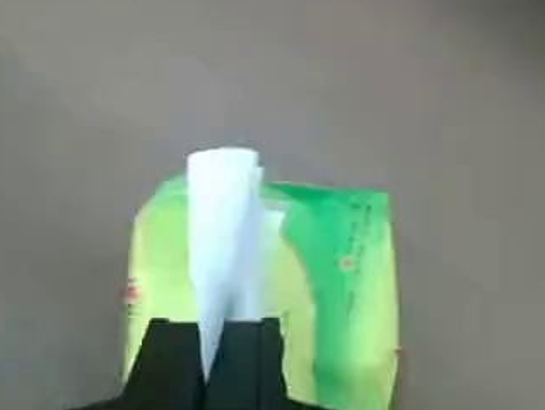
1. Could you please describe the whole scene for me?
A green and yellow pack lies on a plain grey surface. A white tissue stands out in front of it, with its lower end at the dark gripper fingers at the bottom of the view. The picture is rather blurry.
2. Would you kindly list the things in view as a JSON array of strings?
["white tissue", "green and yellow pack", "black gripper fingers", "plain grey surface"]
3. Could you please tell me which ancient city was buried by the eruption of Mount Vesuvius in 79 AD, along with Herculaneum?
Pompeii was buried along with Herculaneum by the eruption of Mount Vesuvius in 79 AD.
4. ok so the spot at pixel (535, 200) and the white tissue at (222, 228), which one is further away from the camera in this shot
spot at pixel (535, 200)
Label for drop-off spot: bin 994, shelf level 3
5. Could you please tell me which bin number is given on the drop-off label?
The drop-off label gives bin 994.
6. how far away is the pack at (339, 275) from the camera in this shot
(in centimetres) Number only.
27.7
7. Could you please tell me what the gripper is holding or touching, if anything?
A white tissue
